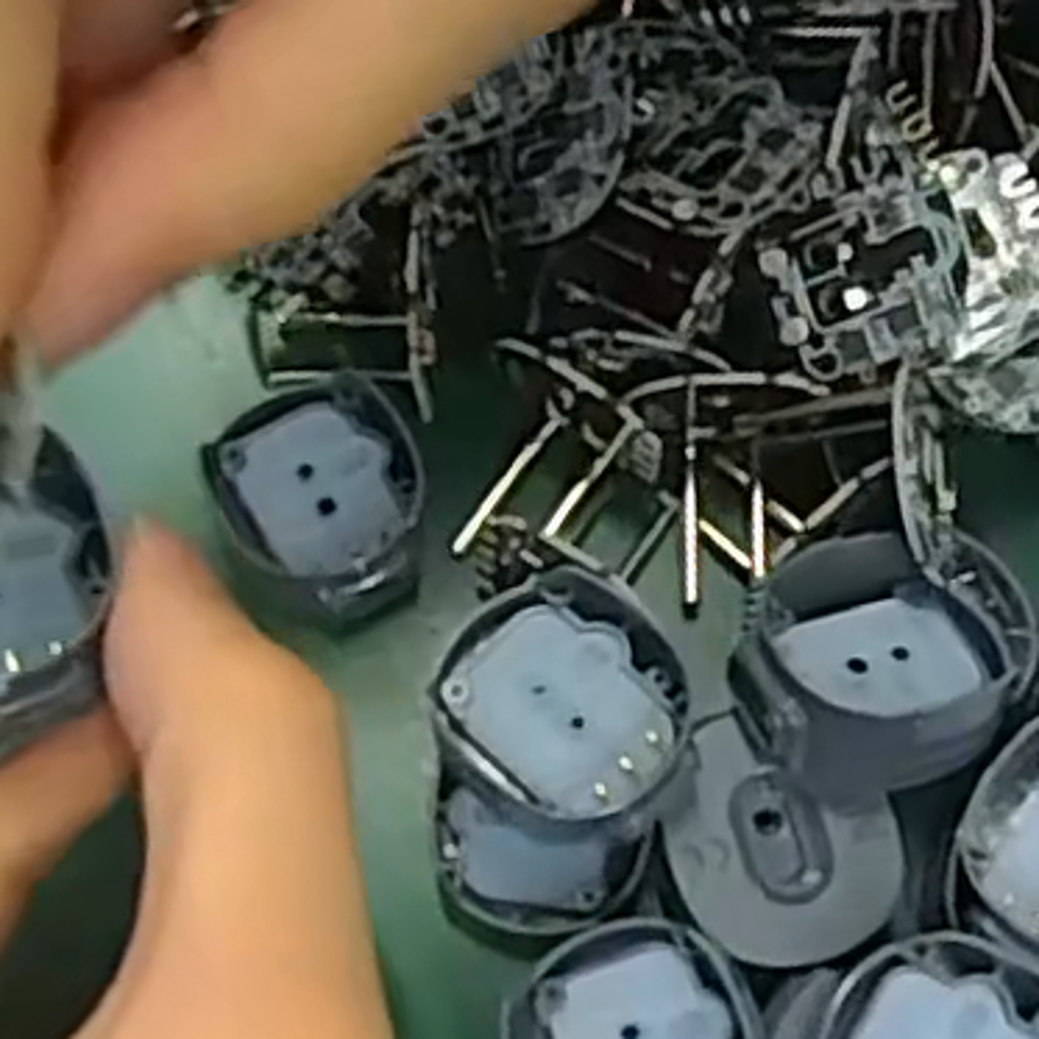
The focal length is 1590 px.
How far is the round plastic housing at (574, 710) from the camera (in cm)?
17.4
